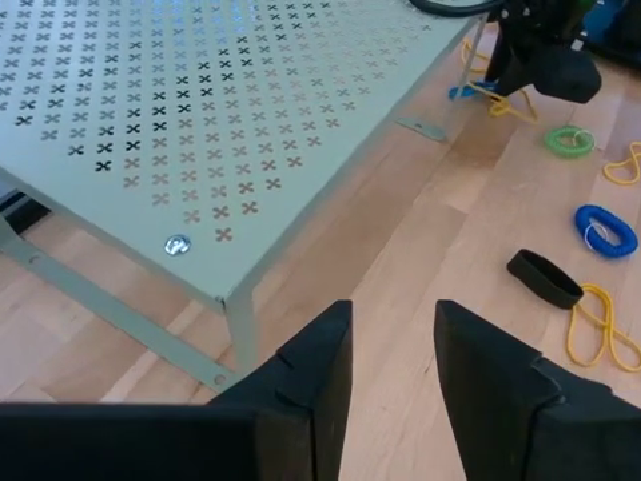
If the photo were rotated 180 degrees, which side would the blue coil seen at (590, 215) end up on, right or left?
left
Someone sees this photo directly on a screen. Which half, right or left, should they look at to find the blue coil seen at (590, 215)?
right
